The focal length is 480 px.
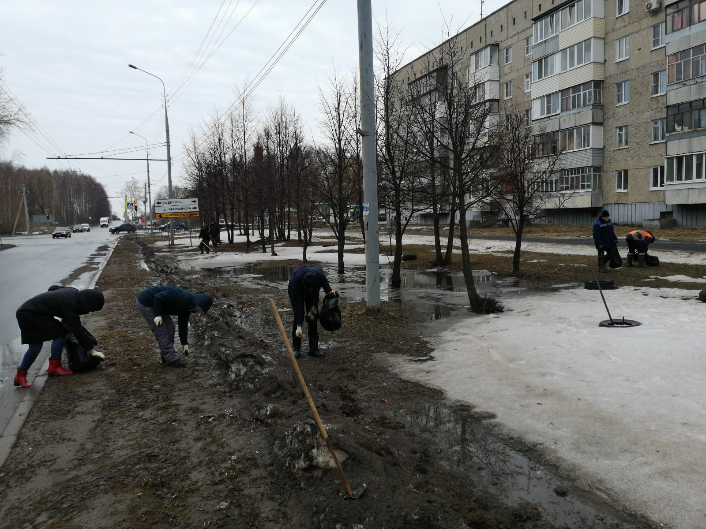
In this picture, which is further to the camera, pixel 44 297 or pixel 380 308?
pixel 380 308

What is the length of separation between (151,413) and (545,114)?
37823 millimetres

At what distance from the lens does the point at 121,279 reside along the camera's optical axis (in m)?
16.5

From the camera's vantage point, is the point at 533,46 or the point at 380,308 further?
the point at 533,46

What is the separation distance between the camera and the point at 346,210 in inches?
631

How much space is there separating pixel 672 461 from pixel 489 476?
1.37 m

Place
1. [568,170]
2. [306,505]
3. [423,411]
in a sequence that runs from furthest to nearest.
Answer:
[568,170]
[423,411]
[306,505]

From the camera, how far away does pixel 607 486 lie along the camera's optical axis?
3.34 meters

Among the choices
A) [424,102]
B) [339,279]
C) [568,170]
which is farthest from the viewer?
[568,170]

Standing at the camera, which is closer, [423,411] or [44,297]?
[423,411]

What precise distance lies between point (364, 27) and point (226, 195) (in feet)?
93.7

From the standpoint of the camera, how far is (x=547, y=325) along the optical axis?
8000mm

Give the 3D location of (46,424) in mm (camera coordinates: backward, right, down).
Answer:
(-4918, -3108, 1627)

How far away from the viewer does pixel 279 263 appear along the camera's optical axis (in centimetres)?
2084

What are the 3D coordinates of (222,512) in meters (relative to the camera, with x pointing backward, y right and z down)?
(-3.22, -0.87, 1.65)

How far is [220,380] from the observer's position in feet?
19.8

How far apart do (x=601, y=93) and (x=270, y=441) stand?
35.9 meters

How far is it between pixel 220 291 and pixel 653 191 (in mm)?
27806

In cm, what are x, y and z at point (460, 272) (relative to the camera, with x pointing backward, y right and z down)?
(-1631, 363, 27)

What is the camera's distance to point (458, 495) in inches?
128

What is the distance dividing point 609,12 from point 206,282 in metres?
31.8

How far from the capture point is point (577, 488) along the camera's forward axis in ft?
11.0

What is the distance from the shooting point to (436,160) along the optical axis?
8.89m
